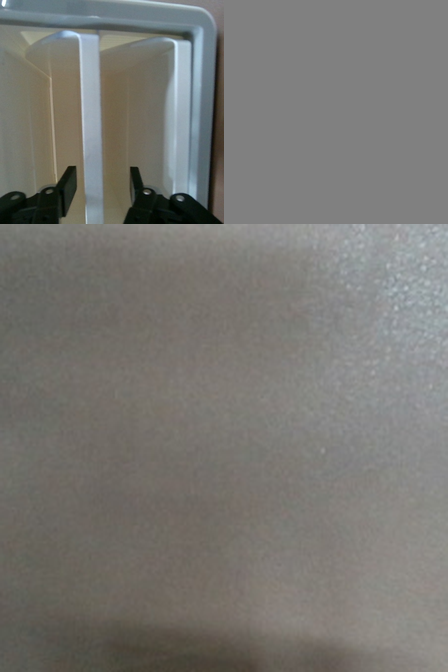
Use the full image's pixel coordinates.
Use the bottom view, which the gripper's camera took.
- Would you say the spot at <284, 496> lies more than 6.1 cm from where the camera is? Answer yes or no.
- Yes
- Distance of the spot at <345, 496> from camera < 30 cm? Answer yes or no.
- Yes
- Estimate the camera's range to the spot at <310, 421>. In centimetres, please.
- 14.7 cm
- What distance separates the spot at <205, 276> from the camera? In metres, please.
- 0.142 m
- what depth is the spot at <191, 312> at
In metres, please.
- 0.144 m
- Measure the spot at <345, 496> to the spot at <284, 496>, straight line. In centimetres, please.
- 1.2 cm
